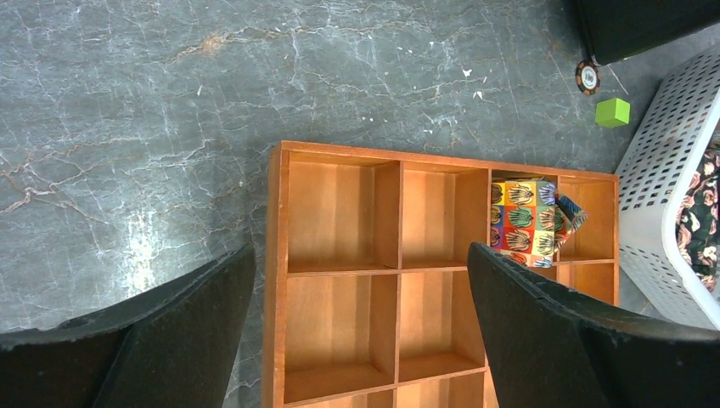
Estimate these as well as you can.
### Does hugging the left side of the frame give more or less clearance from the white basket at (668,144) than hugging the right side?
more

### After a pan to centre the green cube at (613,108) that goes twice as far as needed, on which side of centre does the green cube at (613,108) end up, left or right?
left

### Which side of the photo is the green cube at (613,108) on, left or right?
right

